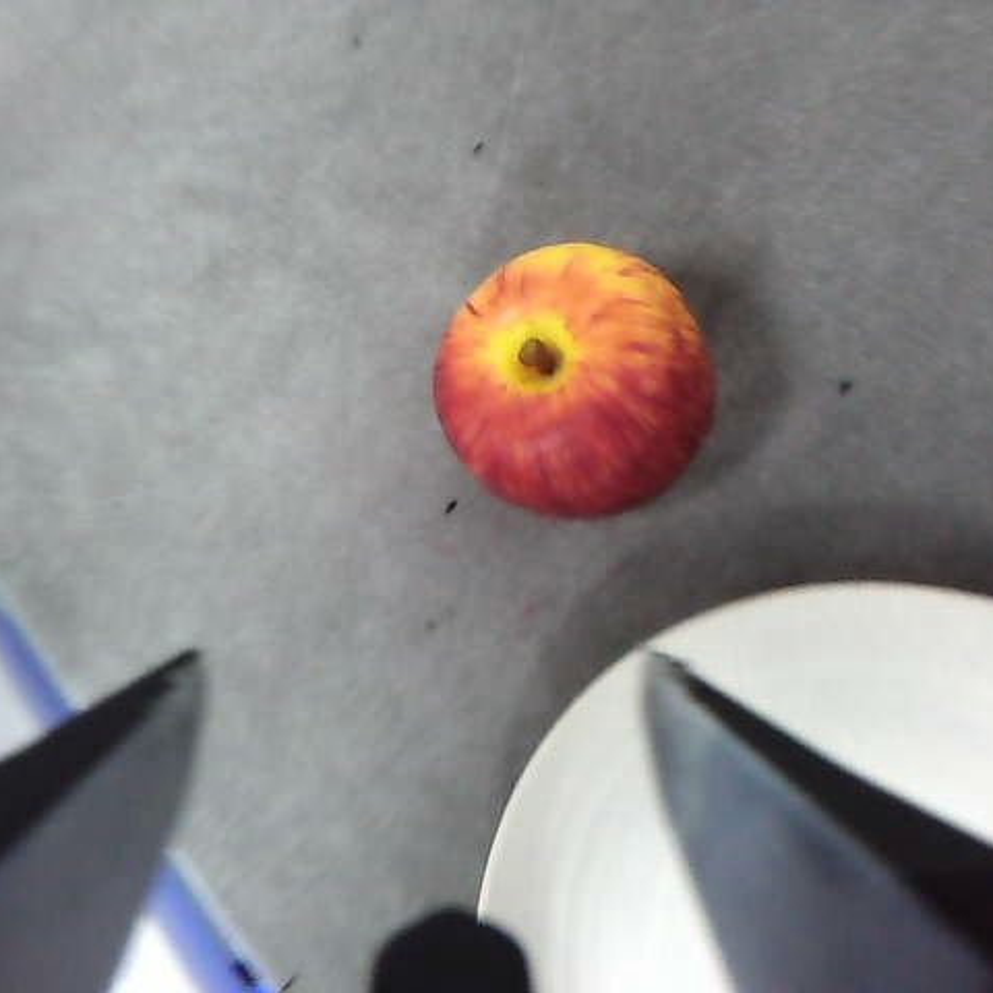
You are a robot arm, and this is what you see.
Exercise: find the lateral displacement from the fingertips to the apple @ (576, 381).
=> My estimate is 3.3 centimeters to the right.
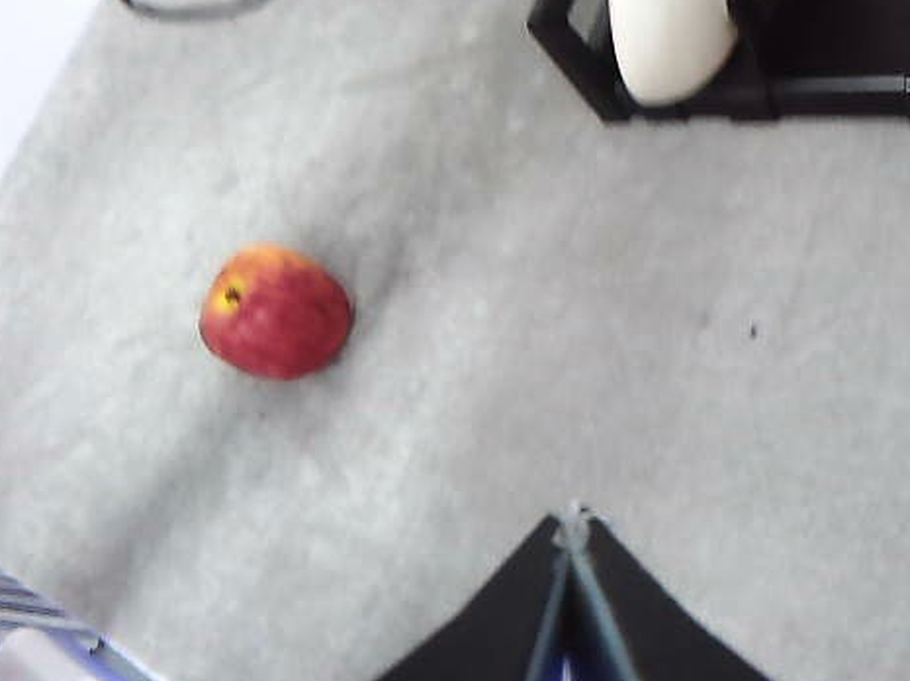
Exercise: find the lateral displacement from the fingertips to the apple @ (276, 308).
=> My estimate is 15.8 centimeters to the left.
